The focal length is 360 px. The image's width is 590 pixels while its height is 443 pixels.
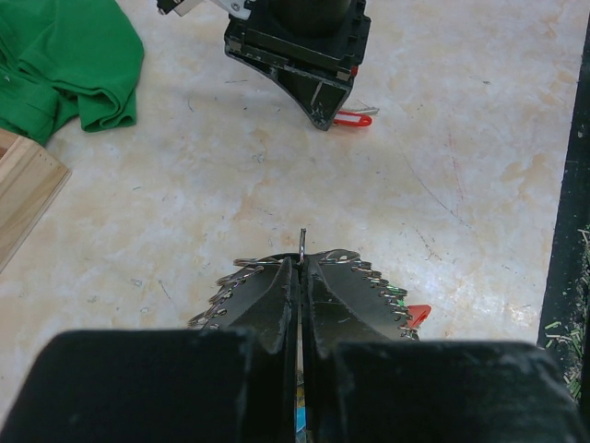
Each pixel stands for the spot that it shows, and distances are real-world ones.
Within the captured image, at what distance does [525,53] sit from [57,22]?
1.636 feet

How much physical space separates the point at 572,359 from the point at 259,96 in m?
0.360

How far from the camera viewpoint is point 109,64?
1.226 ft

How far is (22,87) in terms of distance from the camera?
0.350 metres

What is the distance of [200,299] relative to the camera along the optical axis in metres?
0.292

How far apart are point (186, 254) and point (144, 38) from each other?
27.8cm

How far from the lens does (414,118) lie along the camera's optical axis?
353 millimetres

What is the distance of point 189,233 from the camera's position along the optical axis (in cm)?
31.5

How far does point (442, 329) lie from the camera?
0.274m

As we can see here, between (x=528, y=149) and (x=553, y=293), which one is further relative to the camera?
(x=528, y=149)

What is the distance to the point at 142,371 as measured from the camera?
0.104ft

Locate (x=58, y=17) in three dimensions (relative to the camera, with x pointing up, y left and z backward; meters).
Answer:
(0.217, 0.257, -0.379)

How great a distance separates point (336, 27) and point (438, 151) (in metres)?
0.155

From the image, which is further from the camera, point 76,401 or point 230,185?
point 230,185

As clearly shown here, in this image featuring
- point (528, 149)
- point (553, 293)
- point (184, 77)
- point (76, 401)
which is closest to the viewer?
point (76, 401)

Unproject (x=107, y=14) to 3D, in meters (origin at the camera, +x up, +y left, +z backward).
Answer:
(0.233, 0.216, -0.400)

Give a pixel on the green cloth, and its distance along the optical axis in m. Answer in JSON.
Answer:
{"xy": [65, 55], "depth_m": 0.375}

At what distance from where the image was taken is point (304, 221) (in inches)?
12.40
